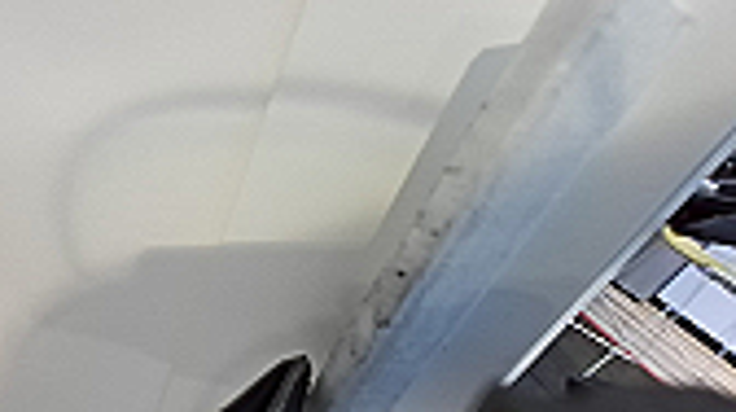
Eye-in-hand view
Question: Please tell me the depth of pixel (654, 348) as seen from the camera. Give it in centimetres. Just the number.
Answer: 243.4

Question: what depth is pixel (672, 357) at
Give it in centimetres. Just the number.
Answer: 242.9

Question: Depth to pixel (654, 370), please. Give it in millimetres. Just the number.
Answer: 2290

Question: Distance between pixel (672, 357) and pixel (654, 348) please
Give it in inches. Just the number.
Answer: 4.7

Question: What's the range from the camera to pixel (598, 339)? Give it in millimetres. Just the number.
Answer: 2374

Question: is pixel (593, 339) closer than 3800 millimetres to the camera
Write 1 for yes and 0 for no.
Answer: 1

